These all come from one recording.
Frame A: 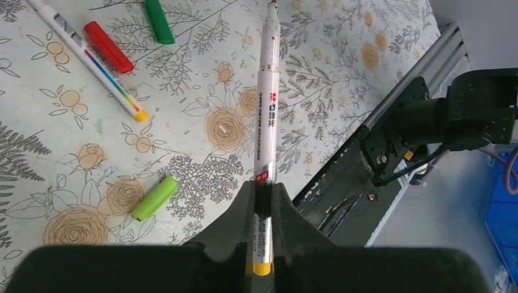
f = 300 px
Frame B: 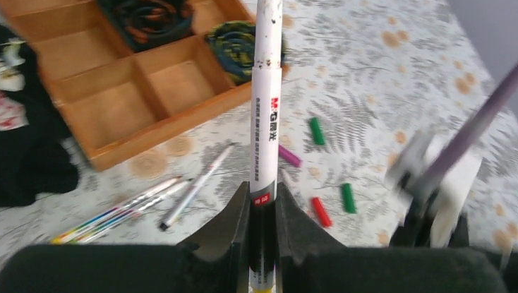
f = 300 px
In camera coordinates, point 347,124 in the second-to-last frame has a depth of 39.5 cm.
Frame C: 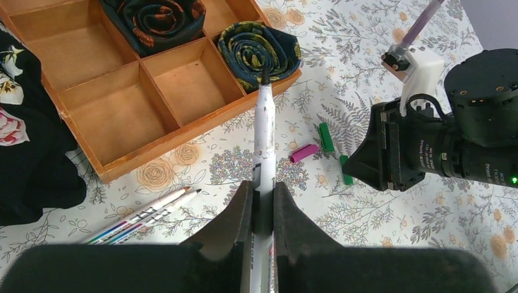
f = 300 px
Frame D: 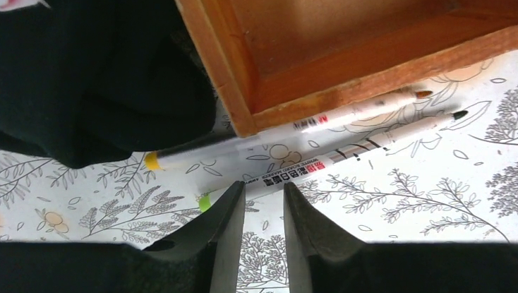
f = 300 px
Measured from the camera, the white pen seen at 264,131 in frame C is 12.0 cm away.
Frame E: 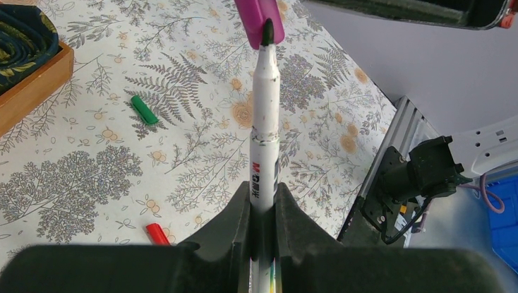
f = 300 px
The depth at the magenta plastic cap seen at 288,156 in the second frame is 40.5 cm.
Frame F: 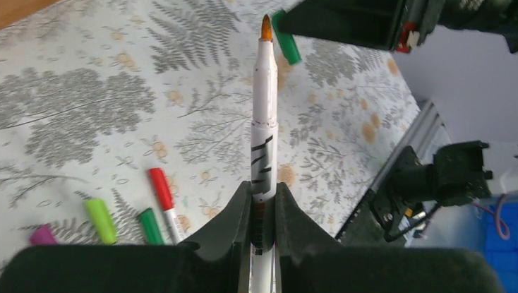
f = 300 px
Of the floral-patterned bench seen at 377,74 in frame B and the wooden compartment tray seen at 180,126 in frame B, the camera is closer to the wooden compartment tray.
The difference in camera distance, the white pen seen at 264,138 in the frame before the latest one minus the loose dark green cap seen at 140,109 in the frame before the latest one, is -28.5 cm.
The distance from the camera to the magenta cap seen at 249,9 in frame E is 8.1 cm.
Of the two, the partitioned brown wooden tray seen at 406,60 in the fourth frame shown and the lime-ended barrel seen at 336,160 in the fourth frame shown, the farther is the lime-ended barrel.
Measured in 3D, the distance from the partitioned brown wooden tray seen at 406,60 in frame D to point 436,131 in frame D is 7.3 cm.
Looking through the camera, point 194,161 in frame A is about 27.6 cm away.
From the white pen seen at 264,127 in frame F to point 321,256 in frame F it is 7.3 cm.
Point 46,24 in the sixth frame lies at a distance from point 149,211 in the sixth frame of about 19.1 cm.
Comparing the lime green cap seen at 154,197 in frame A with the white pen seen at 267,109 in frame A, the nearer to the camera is the white pen.
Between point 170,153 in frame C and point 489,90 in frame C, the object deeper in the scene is point 170,153 in frame C.
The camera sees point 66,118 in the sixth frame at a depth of 26.6 cm.
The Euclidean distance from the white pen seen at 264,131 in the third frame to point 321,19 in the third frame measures 44.2 cm.
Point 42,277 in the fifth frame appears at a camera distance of 3.2 cm.
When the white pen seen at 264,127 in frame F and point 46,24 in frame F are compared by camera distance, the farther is point 46,24 in frame F.
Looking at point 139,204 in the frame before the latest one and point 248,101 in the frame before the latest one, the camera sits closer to point 139,204 in the frame before the latest one.
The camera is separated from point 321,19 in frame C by 49.8 cm.
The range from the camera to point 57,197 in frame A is 21.7 cm.
